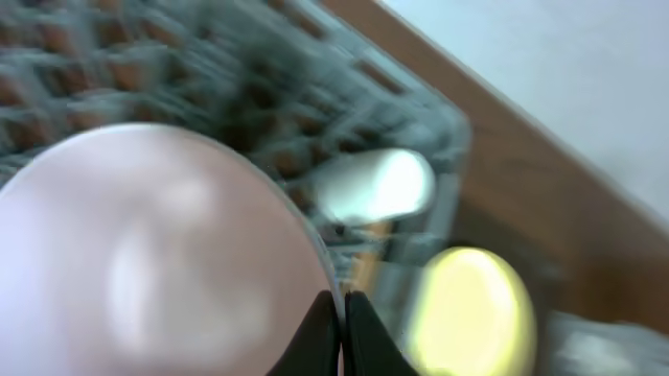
(1) the spot at pixel (568,181) or the pale cup near (147,262) nearer to camera
Solution: The pale cup near (147,262).
(2) What depth does the camera see the spot at pixel (61,253) at (cm)? A rough figure will do. Don't use digits.
Solution: Eleven centimetres.
(3) is the spot at pixel (266,104) nearer to camera compared to the spot at pixel (94,79)
Answer yes or no.
Solution: No.
(4) Give me the range from the camera to the spot at pixel (175,122). Report lengths in cm. A rough figure will do. Don't use digits.
Solution: Thirty centimetres.
